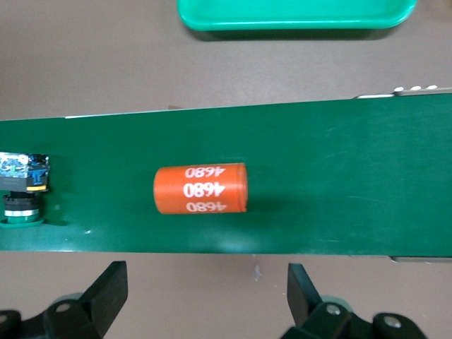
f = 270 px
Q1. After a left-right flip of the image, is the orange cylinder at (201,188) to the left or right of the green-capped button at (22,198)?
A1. Left.

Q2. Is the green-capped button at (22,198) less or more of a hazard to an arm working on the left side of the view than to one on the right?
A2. More.

